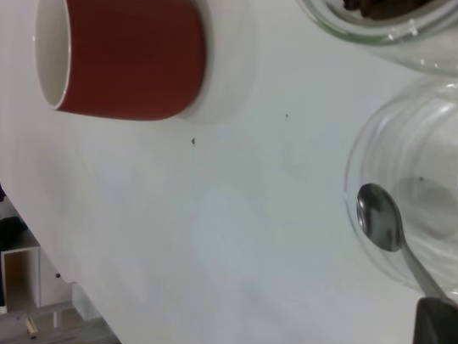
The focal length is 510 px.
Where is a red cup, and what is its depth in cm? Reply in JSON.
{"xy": [121, 49], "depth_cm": 30.0}
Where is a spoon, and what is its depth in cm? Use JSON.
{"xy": [379, 217], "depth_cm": 21.0}
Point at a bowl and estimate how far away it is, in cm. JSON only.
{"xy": [453, 147], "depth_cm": 20.7}
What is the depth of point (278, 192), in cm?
29.9
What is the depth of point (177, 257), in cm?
41.3
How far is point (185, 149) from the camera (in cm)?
38.1
